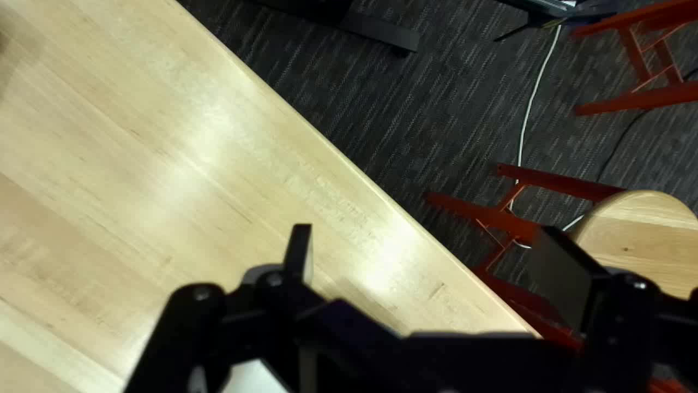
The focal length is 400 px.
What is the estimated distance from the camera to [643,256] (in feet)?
2.698

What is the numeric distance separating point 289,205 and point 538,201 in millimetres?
1459

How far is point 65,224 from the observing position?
12.50 inches

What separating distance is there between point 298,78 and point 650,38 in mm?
1353

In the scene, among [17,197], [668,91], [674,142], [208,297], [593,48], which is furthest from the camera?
[674,142]

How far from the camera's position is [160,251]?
0.332m

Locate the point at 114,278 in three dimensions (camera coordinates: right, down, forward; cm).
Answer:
(-19.3, 6.7, 32.9)

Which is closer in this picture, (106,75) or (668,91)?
(106,75)

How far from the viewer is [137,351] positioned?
339 mm

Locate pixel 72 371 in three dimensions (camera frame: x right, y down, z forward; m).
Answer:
(-0.230, 0.145, 0.332)

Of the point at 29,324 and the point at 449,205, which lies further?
the point at 449,205

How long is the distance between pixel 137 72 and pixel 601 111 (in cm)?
163.9

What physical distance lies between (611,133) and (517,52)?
0.528m

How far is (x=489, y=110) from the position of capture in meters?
1.507

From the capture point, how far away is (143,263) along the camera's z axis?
331 millimetres

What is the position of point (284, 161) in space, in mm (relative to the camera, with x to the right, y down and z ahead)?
(-56, -30, 341)

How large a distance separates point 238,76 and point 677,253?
3.120 feet

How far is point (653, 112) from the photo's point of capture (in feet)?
5.354

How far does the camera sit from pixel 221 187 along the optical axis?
0.334 m

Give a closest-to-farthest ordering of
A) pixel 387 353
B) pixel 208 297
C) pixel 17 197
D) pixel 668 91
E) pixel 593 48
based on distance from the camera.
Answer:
pixel 387 353, pixel 208 297, pixel 17 197, pixel 668 91, pixel 593 48

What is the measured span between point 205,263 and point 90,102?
154mm

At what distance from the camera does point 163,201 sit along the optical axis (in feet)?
1.076

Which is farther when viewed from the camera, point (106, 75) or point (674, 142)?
point (674, 142)
